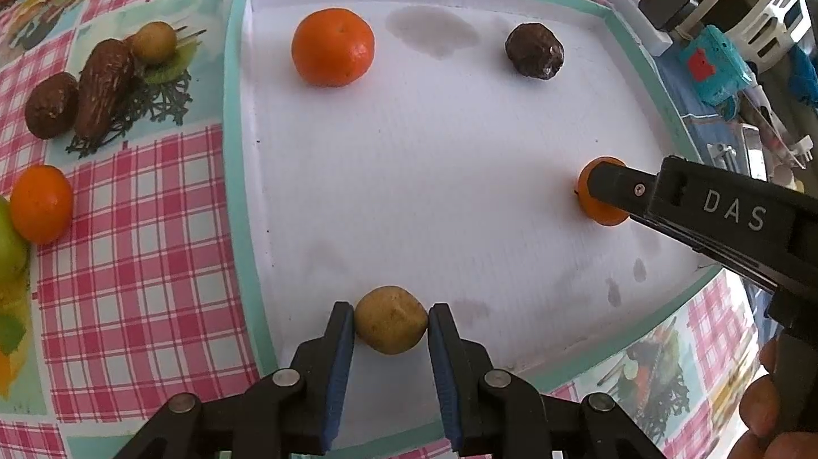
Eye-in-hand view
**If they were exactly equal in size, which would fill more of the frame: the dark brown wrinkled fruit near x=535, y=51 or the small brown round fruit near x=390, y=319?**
the small brown round fruit

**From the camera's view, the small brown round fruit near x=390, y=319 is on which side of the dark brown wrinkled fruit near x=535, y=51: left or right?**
left

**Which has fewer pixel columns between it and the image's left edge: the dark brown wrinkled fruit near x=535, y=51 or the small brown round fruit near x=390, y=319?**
the small brown round fruit

